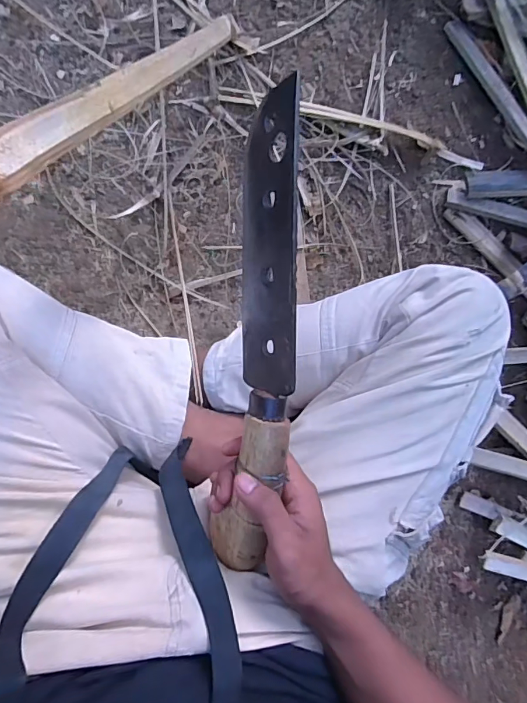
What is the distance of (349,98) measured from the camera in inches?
27.22

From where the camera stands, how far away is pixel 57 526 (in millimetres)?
355

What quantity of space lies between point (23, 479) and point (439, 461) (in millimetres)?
365

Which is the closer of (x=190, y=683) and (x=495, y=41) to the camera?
(x=190, y=683)

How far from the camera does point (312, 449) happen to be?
44.3 centimetres

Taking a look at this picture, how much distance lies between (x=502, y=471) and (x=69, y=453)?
0.594 meters

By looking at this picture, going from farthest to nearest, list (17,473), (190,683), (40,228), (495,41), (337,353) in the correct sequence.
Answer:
(495,41)
(40,228)
(337,353)
(17,473)
(190,683)

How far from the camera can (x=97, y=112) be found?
0.337m

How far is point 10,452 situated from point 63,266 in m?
0.318

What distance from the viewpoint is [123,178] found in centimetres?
63.1

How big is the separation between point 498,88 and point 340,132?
27.3 cm

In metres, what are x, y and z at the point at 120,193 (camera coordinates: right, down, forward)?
(-0.196, -0.216, 0.630)

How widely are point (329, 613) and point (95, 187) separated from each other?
574mm

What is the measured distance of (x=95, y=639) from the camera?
1.069ft

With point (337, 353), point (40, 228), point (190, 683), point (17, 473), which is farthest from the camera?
point (40, 228)

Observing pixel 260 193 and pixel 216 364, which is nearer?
pixel 260 193

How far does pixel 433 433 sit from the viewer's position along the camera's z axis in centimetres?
42.6

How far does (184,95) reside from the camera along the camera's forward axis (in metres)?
0.644

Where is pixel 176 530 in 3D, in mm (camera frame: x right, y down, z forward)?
(-70, 144, 373)

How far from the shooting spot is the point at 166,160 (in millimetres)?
633

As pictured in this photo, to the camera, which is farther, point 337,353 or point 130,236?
point 130,236

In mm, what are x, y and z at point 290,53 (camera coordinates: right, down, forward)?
(39, -434, 671)

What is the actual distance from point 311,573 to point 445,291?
0.287 m
